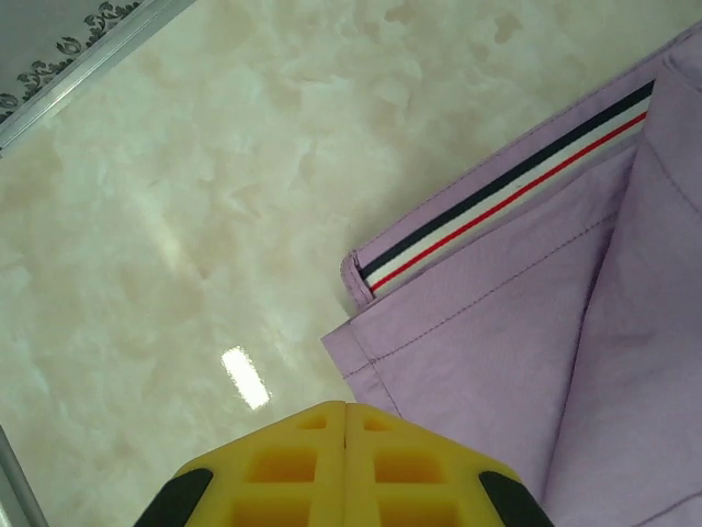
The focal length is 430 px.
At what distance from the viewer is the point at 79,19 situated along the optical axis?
0.786ft

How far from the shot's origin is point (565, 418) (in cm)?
18.3

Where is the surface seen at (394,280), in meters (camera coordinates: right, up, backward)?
(0.022, -0.006, -0.189)

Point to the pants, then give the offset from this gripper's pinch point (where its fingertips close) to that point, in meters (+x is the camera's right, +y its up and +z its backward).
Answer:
[548, 329], offset (0.088, 0.007, -0.092)

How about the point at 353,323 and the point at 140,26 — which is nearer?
the point at 353,323

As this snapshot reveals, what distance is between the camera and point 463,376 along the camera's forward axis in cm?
18.9

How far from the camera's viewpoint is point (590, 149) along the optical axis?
182 millimetres

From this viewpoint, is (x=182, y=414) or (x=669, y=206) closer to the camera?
(x=669, y=206)

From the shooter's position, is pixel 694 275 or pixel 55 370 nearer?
pixel 694 275

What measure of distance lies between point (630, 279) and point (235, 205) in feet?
0.594

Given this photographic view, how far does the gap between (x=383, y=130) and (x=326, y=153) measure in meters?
0.029

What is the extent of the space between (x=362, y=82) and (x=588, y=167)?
4.25 inches

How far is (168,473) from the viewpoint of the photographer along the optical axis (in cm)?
21.7

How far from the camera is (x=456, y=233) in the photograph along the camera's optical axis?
187 mm

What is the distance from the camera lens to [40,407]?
9.15 inches

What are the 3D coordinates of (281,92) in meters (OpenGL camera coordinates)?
(-0.031, 0.086, -0.212)

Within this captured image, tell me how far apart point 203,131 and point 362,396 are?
152 millimetres

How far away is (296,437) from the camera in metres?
0.075
